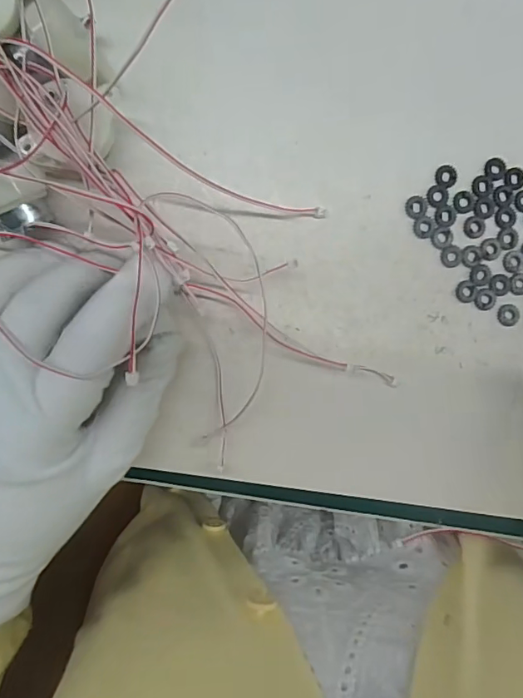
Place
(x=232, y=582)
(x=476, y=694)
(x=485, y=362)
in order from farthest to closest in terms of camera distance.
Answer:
(x=485, y=362) > (x=232, y=582) > (x=476, y=694)

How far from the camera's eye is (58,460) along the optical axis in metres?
0.183

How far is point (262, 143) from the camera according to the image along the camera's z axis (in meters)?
0.223

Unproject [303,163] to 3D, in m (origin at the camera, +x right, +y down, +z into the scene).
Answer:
(0.019, -0.088, 0.225)

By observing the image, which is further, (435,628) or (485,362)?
(485,362)

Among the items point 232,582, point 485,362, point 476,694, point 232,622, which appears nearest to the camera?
point 476,694

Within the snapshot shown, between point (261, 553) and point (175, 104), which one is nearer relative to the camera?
point (175, 104)

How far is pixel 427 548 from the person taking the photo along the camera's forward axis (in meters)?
0.249

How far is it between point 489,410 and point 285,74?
19.0 cm

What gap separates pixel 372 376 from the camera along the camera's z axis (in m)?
0.240

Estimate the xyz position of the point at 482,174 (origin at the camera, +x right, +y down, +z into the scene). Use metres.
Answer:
(0.106, -0.085, 0.232)

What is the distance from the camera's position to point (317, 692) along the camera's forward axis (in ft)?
0.587

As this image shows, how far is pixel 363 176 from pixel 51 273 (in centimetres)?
14.6

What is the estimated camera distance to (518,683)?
0.177m

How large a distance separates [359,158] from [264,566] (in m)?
0.197

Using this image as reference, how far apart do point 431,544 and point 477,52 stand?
0.240m

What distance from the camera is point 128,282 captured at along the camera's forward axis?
18.3 cm

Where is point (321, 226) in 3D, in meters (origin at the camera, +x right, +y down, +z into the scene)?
(0.028, -0.058, 0.229)

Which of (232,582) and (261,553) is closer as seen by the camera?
(232,582)

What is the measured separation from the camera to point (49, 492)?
0.604ft

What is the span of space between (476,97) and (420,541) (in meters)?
0.219

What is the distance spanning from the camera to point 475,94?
0.752ft

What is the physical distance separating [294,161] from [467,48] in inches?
3.90
